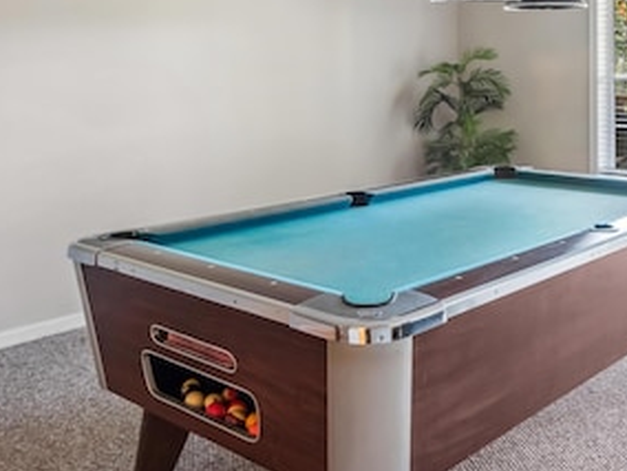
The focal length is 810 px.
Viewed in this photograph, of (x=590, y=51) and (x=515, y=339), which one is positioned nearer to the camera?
(x=515, y=339)

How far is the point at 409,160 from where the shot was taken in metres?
6.10

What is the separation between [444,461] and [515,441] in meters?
1.10

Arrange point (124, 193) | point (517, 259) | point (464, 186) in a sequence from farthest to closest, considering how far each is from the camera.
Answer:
point (124, 193), point (464, 186), point (517, 259)

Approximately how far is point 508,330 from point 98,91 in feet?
10.2

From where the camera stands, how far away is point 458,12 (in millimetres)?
6344

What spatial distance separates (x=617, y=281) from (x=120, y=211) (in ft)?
9.72

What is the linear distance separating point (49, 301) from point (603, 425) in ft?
9.45

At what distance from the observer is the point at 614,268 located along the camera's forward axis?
2.40 metres

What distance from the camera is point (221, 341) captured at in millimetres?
2034

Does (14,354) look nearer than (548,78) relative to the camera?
Yes

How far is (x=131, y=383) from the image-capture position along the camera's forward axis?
8.04 feet

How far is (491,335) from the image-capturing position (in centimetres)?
197

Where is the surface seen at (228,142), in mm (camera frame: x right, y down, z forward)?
(-498, -565, 5015)

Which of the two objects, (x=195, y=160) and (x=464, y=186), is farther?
(x=195, y=160)

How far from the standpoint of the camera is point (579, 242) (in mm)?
2313

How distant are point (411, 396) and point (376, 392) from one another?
105 mm

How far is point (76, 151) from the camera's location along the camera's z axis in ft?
14.5

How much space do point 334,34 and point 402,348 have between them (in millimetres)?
4081

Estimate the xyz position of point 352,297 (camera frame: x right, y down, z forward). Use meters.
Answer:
(0.09, 0.14, 1.83)

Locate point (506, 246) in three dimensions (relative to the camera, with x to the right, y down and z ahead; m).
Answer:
(0.59, 0.03, 2.42)

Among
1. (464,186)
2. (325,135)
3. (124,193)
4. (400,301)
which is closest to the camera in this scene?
(400,301)

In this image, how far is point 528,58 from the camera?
19.7 ft
